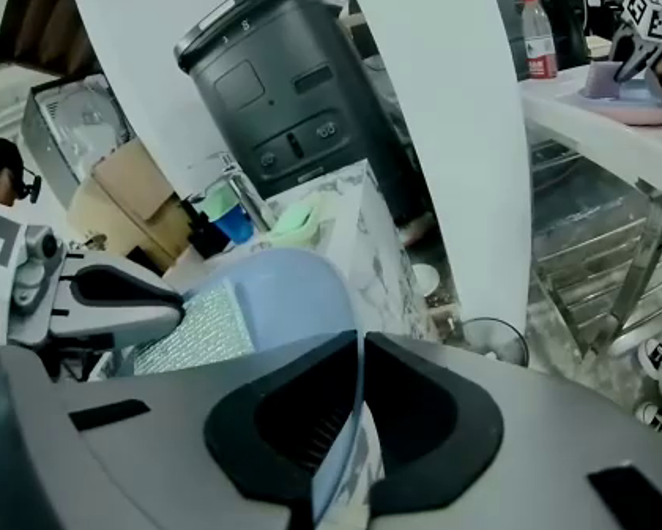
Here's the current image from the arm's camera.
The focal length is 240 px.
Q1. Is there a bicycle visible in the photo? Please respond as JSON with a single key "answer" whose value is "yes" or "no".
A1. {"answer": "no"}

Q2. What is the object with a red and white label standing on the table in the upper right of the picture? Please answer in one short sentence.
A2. It is a bottle.

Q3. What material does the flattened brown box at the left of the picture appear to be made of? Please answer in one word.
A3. Cardboard

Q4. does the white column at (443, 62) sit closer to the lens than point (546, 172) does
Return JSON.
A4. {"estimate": true}

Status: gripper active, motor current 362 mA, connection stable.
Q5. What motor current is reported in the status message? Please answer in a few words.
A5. 362 mA

